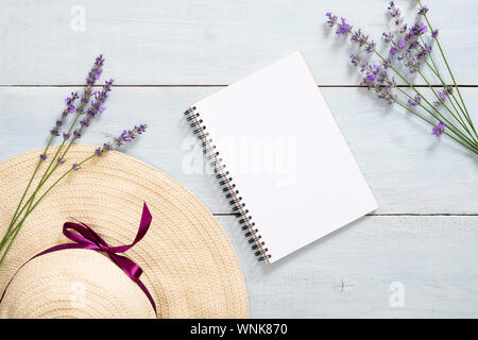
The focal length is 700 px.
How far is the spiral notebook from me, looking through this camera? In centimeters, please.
84.0
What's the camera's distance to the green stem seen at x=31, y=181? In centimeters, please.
81.3
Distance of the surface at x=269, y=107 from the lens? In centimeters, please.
83.8
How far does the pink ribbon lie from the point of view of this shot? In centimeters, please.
80.1
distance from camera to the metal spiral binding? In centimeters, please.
84.2
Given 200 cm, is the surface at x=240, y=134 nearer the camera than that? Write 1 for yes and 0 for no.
1
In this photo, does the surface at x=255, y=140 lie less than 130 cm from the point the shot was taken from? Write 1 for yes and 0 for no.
1
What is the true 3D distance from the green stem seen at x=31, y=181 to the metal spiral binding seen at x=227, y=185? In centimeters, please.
22.9
